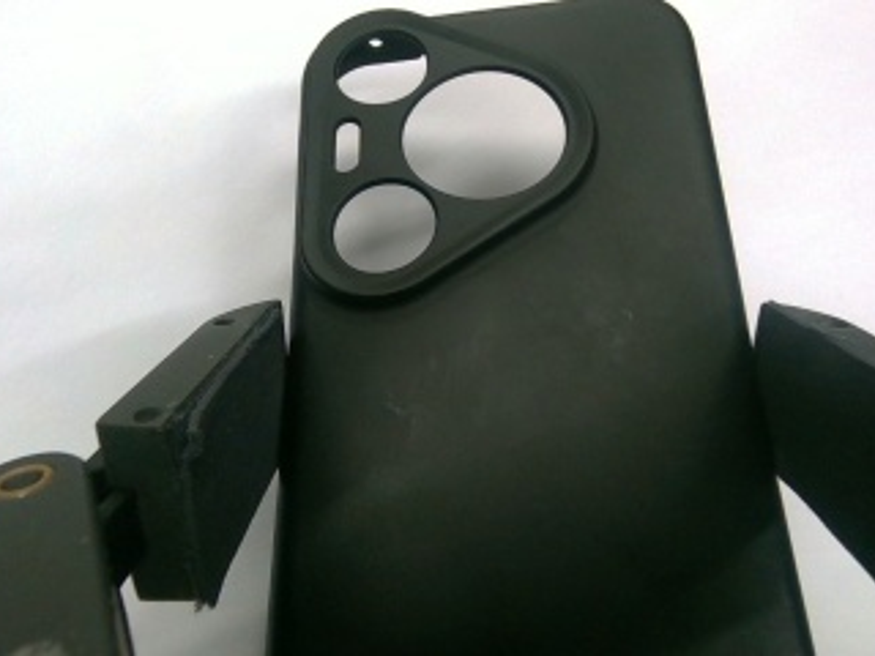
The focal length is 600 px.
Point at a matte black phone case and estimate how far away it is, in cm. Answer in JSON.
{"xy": [531, 512], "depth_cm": 8.5}
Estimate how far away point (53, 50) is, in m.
0.154
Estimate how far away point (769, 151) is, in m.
0.172
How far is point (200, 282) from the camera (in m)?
0.133
